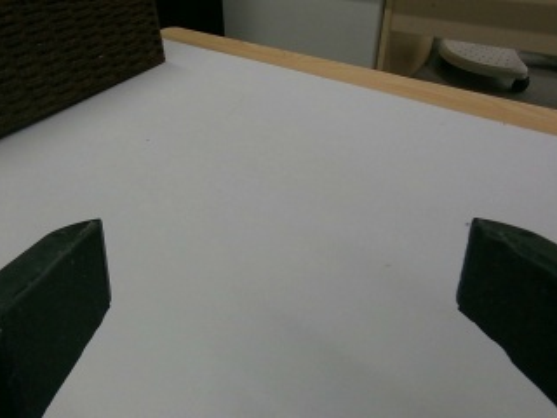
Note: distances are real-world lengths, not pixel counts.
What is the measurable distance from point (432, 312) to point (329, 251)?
0.071 meters

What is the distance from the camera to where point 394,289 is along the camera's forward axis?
237 millimetres

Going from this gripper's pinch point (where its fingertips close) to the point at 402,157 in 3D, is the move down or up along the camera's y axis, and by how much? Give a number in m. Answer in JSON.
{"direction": "up", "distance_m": 0.053}

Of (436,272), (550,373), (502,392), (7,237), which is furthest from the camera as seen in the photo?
(7,237)

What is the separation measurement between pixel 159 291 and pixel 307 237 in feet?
0.352

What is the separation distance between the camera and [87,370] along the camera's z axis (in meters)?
0.199

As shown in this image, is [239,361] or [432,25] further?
[432,25]

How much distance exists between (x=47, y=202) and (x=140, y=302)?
0.144m

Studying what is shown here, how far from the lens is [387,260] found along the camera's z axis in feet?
0.835

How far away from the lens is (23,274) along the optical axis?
65mm

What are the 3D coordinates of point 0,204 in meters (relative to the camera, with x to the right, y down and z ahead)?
(-0.238, -0.004, 0.303)

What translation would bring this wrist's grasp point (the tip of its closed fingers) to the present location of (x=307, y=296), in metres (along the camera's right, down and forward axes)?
(0.018, 0.045, 0.121)

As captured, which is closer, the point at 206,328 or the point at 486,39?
the point at 206,328

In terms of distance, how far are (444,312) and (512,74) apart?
1.707 metres

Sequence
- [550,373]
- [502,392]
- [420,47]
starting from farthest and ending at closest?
[420,47] > [502,392] > [550,373]

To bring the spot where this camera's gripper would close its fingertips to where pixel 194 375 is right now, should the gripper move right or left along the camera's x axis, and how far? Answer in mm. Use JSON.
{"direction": "left", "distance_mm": 45}

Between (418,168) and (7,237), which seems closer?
(7,237)

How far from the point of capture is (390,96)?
0.423 metres

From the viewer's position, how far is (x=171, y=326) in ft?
0.718

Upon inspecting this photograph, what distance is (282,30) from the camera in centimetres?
154.1

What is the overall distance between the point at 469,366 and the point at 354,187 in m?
0.151

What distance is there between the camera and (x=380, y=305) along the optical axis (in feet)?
0.749

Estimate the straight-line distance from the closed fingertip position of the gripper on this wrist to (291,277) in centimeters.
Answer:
13.7

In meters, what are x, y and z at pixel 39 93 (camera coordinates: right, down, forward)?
(-0.265, -0.129, 0.396)

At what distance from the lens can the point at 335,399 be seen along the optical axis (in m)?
0.189

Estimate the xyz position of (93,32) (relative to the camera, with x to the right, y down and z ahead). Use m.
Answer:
(-0.216, -0.206, 0.422)

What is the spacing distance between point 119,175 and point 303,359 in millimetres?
230
